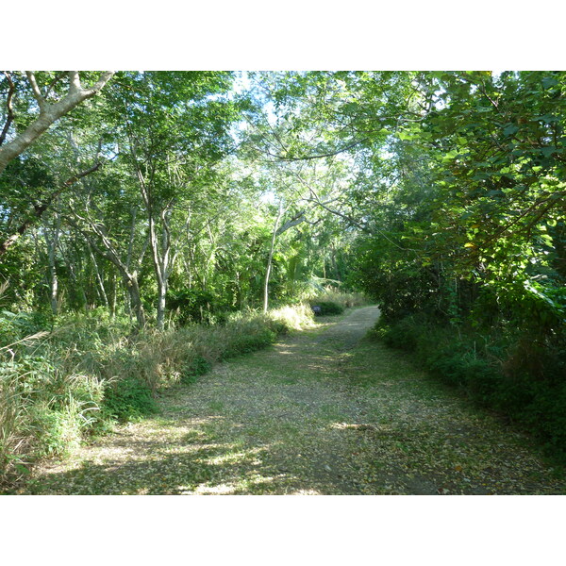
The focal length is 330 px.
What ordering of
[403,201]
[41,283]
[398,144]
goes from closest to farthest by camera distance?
[398,144] → [403,201] → [41,283]

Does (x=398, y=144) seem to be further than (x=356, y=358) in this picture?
No

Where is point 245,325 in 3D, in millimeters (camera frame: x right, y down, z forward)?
(-958, 1103, 8602)

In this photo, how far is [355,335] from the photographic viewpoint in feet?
33.4

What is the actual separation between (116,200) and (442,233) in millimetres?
7650

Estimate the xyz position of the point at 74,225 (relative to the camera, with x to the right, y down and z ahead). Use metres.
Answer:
(-4.26, -1.16, 6.83)

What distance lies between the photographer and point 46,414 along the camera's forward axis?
2883 millimetres

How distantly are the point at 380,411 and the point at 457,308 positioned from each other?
309cm

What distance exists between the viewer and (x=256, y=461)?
2.84m

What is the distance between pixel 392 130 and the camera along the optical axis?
3131 mm

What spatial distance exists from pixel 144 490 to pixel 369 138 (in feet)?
14.8

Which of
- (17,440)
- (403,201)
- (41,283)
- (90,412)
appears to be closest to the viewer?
(17,440)

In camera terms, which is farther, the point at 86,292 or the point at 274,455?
the point at 86,292

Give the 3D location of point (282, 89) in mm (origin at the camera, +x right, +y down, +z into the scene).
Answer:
(-7, -3022, 5219)

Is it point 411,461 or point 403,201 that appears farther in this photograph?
point 403,201

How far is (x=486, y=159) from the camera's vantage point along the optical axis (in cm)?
235

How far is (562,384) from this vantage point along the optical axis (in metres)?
3.17

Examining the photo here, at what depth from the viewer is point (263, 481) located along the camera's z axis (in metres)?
2.54

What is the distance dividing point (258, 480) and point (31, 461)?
176 centimetres

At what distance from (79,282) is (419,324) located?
10.8 m

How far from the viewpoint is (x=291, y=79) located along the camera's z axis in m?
4.94

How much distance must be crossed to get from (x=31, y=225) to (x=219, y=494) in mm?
8408

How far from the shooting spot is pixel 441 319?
23.3 ft
